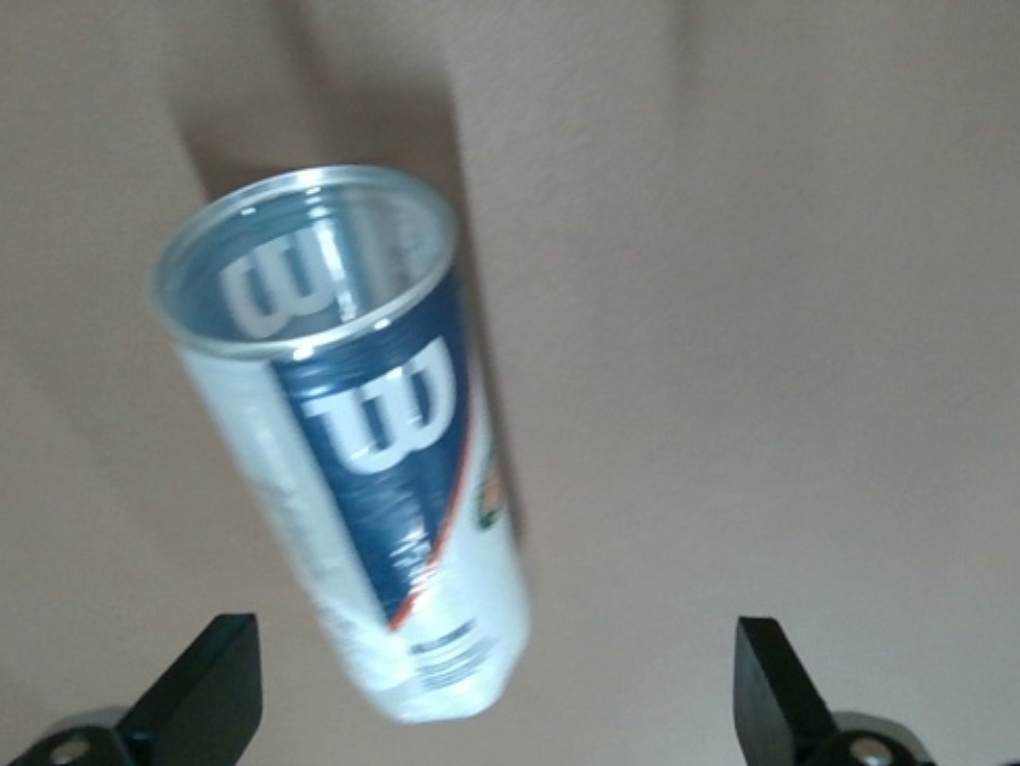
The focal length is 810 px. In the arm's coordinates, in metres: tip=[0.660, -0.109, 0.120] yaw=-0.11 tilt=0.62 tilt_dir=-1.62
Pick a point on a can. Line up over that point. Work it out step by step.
Can: at (304, 296)
Where the gripper would land: (496, 294)
Offset right in the picture ≈ -0.058 m
Offset up in the picture ≈ 0.011 m
Picture right, in the arm's axes = (cos(yaw), sin(yaw)) = (cos(-0.11), sin(-0.11)) = (0.994, -0.110)
Picture up, in the arm's axes = (-sin(yaw), cos(yaw)) = (0.110, 0.994)
Move = offset right × picture right + offset up × picture up = -0.058 × (0.994, -0.110) + 0.011 × (0.110, 0.994) = (-0.056, 0.017) m
New position = tip + move = (0.660, -0.109) + (-0.056, 0.017) = (0.604, -0.092) m
Distance to move = √((-0.056)² + 0.017²) = 0.059 m
Lined up before the move (within 0.02 m)? 0.059 ≥ 0.02, so no
